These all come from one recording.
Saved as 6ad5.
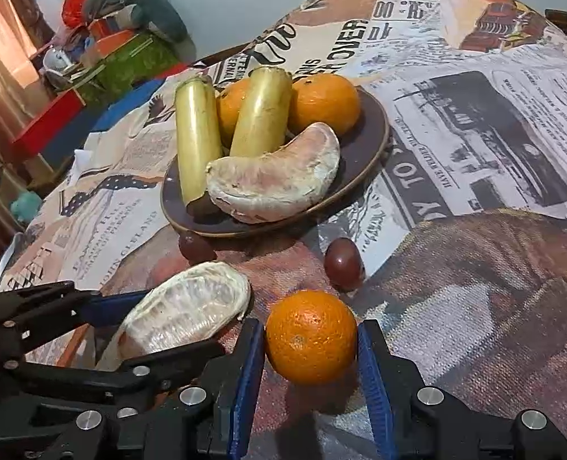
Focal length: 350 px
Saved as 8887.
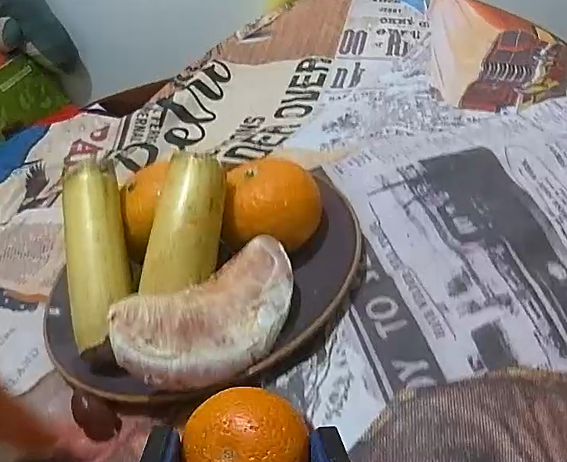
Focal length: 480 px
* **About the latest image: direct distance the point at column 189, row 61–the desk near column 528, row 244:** 160 cm
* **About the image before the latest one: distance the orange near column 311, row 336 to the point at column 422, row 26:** 54 cm
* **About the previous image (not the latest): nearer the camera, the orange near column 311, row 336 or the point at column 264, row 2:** The orange near column 311, row 336
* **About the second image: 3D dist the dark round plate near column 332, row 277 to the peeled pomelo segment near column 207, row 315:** 7 cm
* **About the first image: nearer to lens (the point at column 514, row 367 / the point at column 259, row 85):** The point at column 514, row 367
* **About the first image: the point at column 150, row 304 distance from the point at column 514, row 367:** 20 cm
